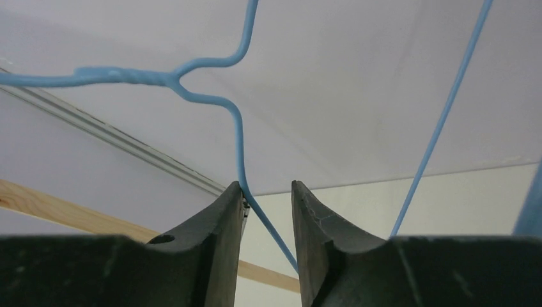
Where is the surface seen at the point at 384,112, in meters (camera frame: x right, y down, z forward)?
(0.168, -0.062, 0.403)

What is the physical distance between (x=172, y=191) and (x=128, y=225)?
0.443 meters

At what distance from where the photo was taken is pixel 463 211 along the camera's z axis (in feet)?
1.451

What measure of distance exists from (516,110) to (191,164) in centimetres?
67.1

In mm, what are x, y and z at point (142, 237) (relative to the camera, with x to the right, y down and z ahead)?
(-160, 105, 347)

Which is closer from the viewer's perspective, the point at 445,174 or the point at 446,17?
the point at 446,17

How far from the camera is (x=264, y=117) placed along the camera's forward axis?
19.35 inches

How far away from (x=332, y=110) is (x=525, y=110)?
0.775 ft

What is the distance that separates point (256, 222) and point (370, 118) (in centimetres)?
48.4

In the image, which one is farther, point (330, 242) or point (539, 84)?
point (539, 84)

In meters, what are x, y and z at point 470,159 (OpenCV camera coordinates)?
(0.324, 0.008, 0.443)

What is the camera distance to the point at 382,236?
51.7 cm

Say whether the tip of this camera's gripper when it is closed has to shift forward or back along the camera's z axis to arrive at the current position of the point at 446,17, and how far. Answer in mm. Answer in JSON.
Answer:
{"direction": "forward", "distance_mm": 119}

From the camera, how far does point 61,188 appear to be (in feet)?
1.957

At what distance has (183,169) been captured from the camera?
0.782 meters

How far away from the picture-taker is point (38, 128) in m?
0.585

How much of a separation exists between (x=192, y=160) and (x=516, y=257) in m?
0.744

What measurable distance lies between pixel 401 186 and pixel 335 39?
0.346 metres

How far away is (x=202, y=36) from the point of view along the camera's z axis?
0.365 m

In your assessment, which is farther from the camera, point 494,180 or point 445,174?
point 445,174

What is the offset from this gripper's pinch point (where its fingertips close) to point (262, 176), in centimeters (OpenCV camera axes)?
(-1.7, 3.9, 56.8)

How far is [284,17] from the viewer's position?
1.029 ft

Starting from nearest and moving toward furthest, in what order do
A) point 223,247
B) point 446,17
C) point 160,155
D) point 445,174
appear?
point 223,247 < point 446,17 < point 445,174 < point 160,155

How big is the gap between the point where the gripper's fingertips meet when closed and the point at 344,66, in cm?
25.8

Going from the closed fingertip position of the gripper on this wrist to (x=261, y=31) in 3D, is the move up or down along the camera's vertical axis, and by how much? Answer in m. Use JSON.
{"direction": "up", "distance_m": 0.168}

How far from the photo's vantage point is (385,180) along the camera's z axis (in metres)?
0.569

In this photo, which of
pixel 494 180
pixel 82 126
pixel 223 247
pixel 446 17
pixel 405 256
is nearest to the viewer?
pixel 405 256
